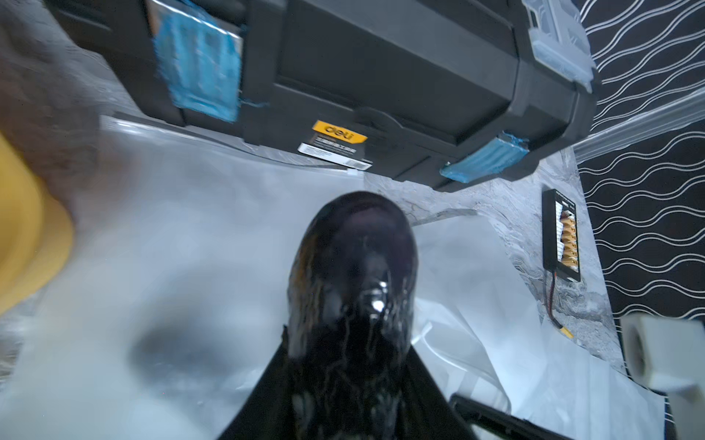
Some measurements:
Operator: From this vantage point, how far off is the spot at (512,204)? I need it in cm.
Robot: 42.4 cm
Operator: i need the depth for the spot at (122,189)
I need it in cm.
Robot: 21.2 cm
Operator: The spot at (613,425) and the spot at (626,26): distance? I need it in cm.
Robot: 55.6 cm
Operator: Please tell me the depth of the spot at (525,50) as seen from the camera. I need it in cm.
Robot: 17.8 cm
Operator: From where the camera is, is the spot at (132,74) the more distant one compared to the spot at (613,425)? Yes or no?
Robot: no
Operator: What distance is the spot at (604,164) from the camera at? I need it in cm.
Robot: 56.1 cm
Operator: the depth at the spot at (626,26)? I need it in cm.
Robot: 34.4 cm
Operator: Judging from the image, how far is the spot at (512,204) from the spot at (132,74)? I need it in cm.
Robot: 51.1 cm
